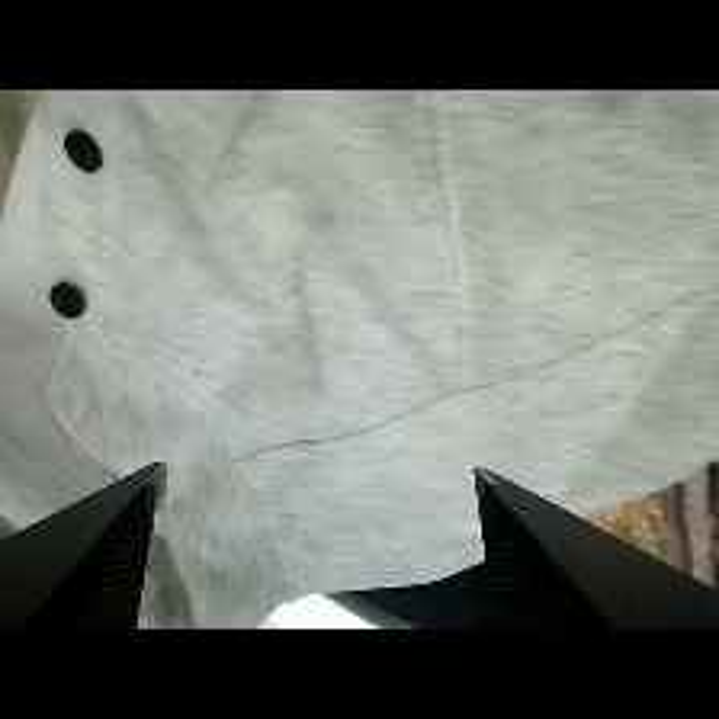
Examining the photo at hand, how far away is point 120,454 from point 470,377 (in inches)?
5.57

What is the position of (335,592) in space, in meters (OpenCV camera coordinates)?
(0.009, 0.077, 0.291)

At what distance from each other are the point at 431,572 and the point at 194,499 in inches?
3.80

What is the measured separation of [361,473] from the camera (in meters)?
0.277

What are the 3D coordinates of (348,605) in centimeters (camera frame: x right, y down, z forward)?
(1.4, 8.2, 29.1)

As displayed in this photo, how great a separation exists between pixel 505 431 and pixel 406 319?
0.175 feet

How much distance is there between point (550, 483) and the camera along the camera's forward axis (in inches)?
10.27

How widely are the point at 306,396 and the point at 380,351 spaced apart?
0.107 feet

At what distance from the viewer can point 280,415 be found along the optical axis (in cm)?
27.8

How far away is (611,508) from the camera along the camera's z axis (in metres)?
0.258

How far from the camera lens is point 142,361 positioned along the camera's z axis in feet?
0.938

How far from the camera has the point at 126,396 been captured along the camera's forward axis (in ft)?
0.956

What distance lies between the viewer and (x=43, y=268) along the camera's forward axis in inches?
11.29

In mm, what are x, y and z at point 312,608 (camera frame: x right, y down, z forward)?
(0, 84, 295)

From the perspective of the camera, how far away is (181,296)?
0.910 ft

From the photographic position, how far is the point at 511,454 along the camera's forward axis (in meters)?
0.262

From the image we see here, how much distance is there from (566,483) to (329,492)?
8.6 cm

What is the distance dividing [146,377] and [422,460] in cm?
11.1
